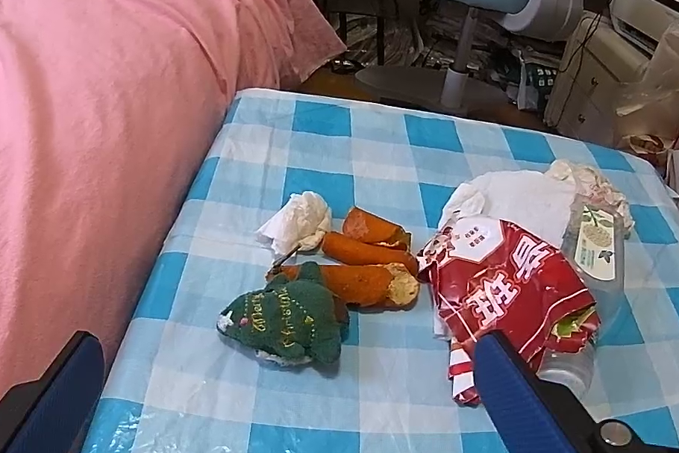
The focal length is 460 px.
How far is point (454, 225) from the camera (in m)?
0.294
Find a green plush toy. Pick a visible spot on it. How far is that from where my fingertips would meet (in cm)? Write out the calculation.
Where the fingertips would meet: at (285, 326), depth ≈ 13.1 cm
Green plush toy: at (290, 322), depth ≈ 23.8 cm
Forward = object depth - fingertip depth = 23.8 - 13.1 = 10.7 cm
Right of the fingertips ≈ 0.3 cm
Down from the fingertips ≈ 2.6 cm
Straight-line distance = sqrt(forward^2 + right^2 + down^2) = sqrt(10.7^2 + 0.3^2 + 2.6^2) = 11.0 cm
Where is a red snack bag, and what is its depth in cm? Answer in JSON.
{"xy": [494, 279], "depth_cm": 25.7}
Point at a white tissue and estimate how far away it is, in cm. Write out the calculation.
Position in the image: (298, 225)
Edge pixels: (281, 210), (318, 246)
Span in the image = sqrt((318 - 281)^2 + (246 - 210)^2) = 52 px
Actual span ≈ 3.5 cm
Depth = focal length * actual span / span in the image = 460 * 3.5 / 52 = 31.0 cm
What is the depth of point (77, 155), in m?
0.301
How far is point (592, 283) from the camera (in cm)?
22.6
